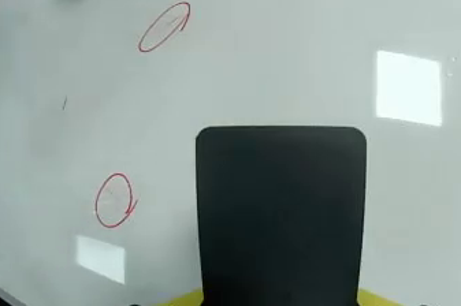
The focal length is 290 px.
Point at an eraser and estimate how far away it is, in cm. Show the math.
Position in the image: (282, 252)
Edges: (201, 272), (359, 272)
Apparent span = 359 − 201 = 158 px
Real span ≈ 4.9 cm
Distance = focal length × real span / apparent span = 290 × 4.9 / 158 = 9.0 cm
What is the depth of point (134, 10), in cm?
21.3
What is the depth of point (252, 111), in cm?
20.2
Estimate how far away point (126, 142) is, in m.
0.210
